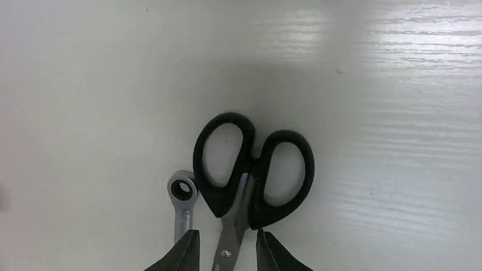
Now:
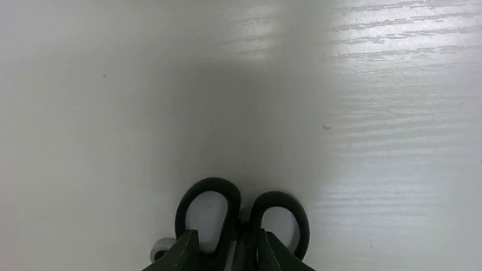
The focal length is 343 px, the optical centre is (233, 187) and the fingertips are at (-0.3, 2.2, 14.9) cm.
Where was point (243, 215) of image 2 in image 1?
[255, 152]
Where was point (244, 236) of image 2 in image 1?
[254, 169]
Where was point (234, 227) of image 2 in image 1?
[246, 158]
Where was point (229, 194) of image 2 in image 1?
[245, 128]
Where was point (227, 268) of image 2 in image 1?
[236, 202]
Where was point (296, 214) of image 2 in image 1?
[304, 152]
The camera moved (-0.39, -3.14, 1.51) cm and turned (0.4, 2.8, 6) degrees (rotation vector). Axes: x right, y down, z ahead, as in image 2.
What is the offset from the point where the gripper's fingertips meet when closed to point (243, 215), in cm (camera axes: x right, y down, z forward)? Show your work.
Match in image 1: (255, 152)
Lens distortion: small
Without the rotation = (255, 152) rotated by (-0.4, -2.8, -6) degrees = (235, 153)
Disparity in y = 153 - 215 = -62 px
Pixels from centre = 153 - 187 = -34 px
Depth = (focal length · move down - pixels from centre · move ahead) / disparity = (343 · (-3.14) - (-34) · 1.51) / (-62) = (-1077.02 - (-51.34)) / (-62) = -1025.68 / (-62) = 16.5 cm
Right of the camera = (x - centre x) · depth / focal length = (243 - 233) · 16.5 / 343 = 0.5 cm
Down from the camera = (y - centre y) · depth / focal length = (215 - 187) · 16.5 / 343 = 1.3 cm
From the fingertips = (right, down, depth) - fingertips = (0.5, 1.3, 16.5) - (-0.3, 2.2, 14.9) = (0.8, -0.9, 1.6) cm
Is that point where the fingertips would close? no
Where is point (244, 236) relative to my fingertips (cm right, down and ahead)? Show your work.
Match in image 1: (254, 169)
Lens distortion: small
Without the rotation = (254, 169) rotated by (-0.4, -2.8, -6) degrees = (235, 170)
Disparity in y = 170 - 236 = -66 px
Pixels from centre = 170 - 187 = -17 px
Depth = (focal length · move down - pixels from centre · move ahead) / disparity = (343 · (-3.14) - (-17) · 1.51) / (-66) = (-1077.02 - (-25.67)) / (-66) = -1051.35 / (-66) = 15.9 cm
Right of the camera = (x - centre x) · depth / focal length = (244 - 233) · 15.9 / 343 = 0.5 cm
Down from the camera = (y - centre y) · depth / focal length = (236 - 187) · 15.9 / 343 = 2.3 cm
From the fingertips = (right, down, depth) - fingertips = (0.5, 2.3, 15.9) - (-0.3, 2.2, 14.9) = (0.8, 0.1, 1.0) cm
Is that point where the fingertips would close? maybe
